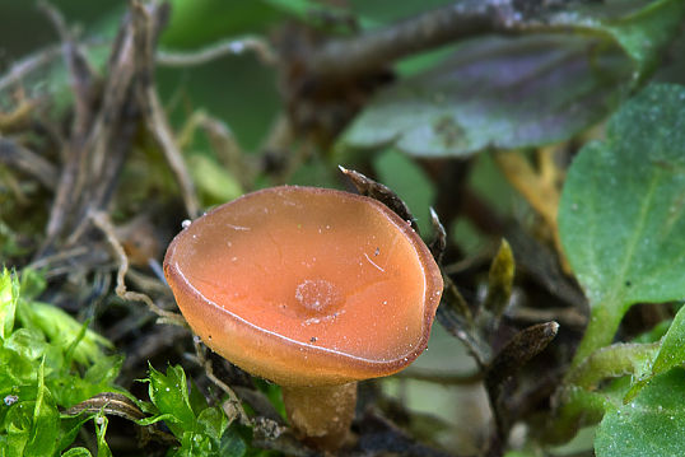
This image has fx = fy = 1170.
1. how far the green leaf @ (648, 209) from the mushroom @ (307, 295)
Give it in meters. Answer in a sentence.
Between the green leaf @ (648, 209) and the mushroom @ (307, 295), the distance is 0.019 metres.
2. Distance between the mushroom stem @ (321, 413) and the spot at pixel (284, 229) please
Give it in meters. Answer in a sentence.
The estimated distance from the spot at pixel (284, 229) to the mushroom stem @ (321, 413) is 0.009 metres.
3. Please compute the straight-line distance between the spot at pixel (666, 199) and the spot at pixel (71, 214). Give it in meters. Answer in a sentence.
The straight-line distance between the spot at pixel (666, 199) and the spot at pixel (71, 214) is 0.034 metres.
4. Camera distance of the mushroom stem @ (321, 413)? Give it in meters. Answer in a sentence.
In this image, the depth of the mushroom stem @ (321, 413) is roughly 0.054 metres.
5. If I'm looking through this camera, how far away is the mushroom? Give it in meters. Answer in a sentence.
The estimated depth of the mushroom from the camera is 0.053 metres.
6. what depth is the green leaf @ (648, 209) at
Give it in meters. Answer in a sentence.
The green leaf @ (648, 209) lies at roughly 0.061 metres from the camera.
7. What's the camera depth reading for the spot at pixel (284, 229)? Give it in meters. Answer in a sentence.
The spot at pixel (284, 229) is at a depth of 0.054 metres.
